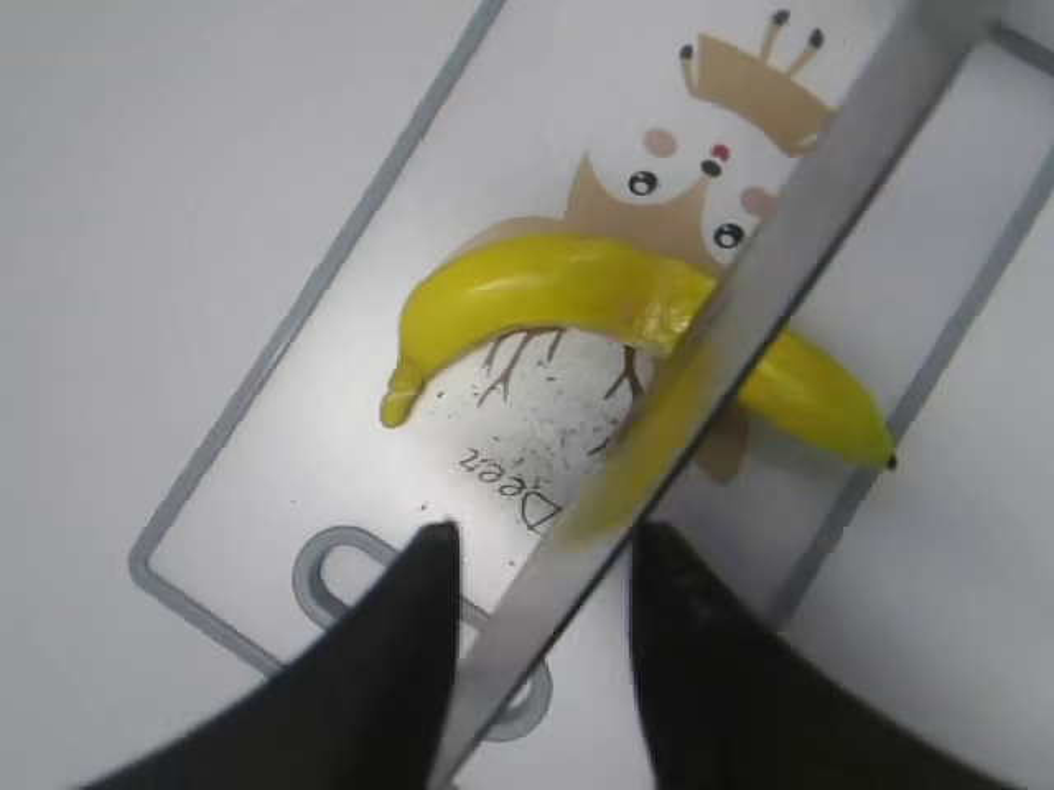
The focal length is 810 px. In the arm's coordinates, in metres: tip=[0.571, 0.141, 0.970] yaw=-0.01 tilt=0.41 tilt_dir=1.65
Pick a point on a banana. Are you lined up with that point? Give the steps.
Banana: pixel (601, 287)
Going straight down, the gripper lands at: (556, 478)
Gap right in the picture ≈ 0.015 m
Gap up in the picture ≈ 0.070 m
Picture right, in the arm's axes = (cos(yaw), sin(yaw)) = (cos(-0.01), sin(-0.01)) = (1.000, -0.010)
Picture up, in the arm's axes = (-sin(yaw), cos(yaw)) = (0.010, 1.000)
Move = gap right × picture right + gap up × picture up = 0.015 × (1.000, -0.010) + 0.070 × (0.010, 1.000) = (0.016, 0.070) m
Target = tip + move = (0.571, 0.141) + (0.016, 0.070) = (0.587, 0.211) m
Length of the move = √(0.016² + 0.070²) = 0.072 m
Lined up (within 0.02 m)? 0.072 ≥ 0.02, so no
